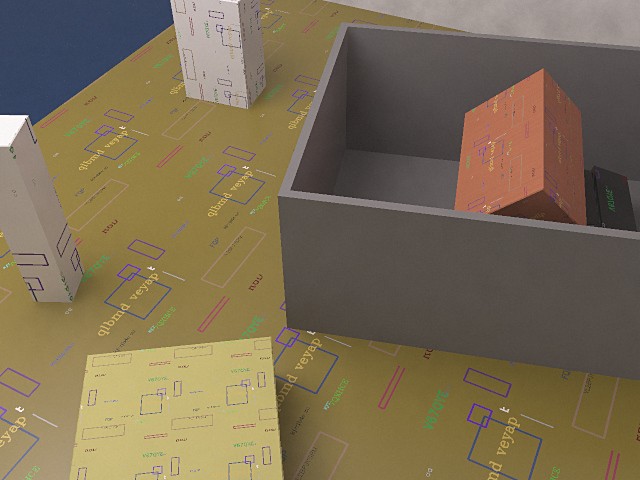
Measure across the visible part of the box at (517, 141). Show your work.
Physical span ≈ 11.2 cm
Endpoints: (463, 135), (582, 149)
Span in the image = √((582 - 463)² + (149 - 135)²) = 120 px
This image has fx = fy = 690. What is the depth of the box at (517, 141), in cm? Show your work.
Depth = focal length · physical span / span in the image = 690 · 11.2 / 120 = 64.4 cm
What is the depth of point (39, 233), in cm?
63.3
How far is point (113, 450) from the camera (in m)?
0.519
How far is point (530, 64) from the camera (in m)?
0.749
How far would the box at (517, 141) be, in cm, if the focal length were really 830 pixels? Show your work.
Depth = focal length · physical span / span in the image = 830 · 11.2 / 120 = 77.5 cm
